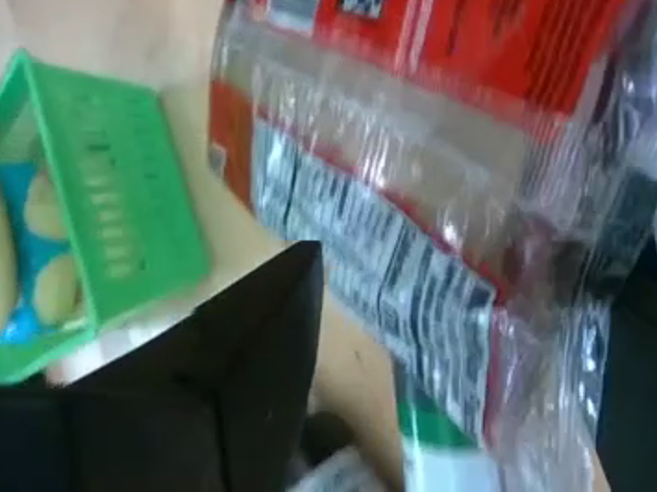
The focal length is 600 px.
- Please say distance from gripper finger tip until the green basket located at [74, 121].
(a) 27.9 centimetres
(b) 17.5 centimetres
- (b)
